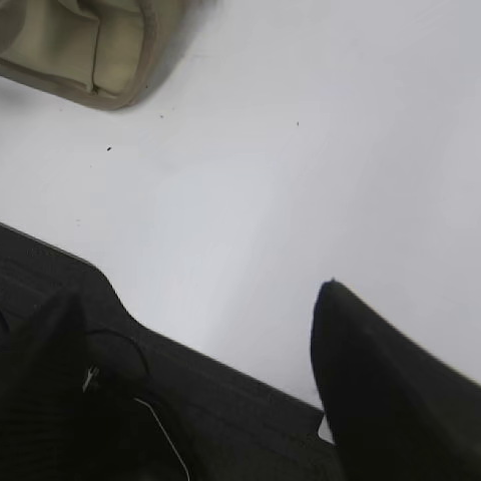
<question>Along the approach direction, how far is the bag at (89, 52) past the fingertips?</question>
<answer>Around 25.1 cm.</answer>
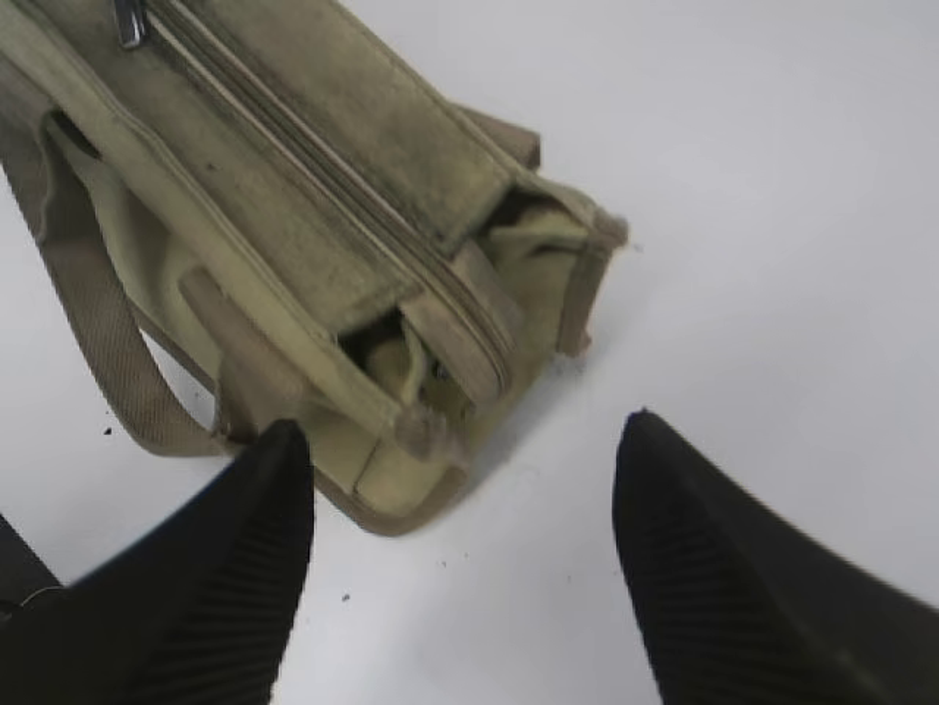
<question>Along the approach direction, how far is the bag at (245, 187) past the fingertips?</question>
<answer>Around 11.1 cm.</answer>
